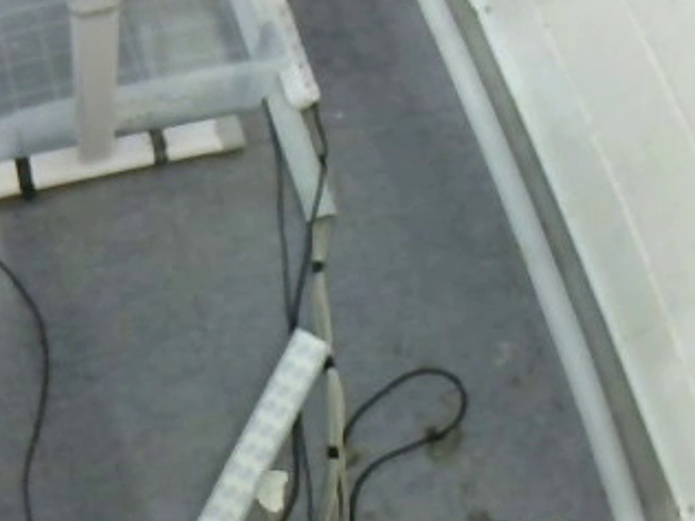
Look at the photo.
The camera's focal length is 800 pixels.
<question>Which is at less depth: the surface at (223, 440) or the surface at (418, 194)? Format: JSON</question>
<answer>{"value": "surface at (223, 440)"}</answer>
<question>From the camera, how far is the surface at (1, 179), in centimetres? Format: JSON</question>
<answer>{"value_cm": 122}</answer>
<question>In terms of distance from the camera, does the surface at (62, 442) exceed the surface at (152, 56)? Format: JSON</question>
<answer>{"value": false}</answer>
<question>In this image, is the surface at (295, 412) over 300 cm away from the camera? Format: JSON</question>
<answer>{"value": false}</answer>
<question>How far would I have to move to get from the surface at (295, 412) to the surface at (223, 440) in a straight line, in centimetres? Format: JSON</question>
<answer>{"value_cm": 12}</answer>
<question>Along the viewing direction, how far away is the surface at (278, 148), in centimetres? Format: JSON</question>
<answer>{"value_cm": 138}</answer>
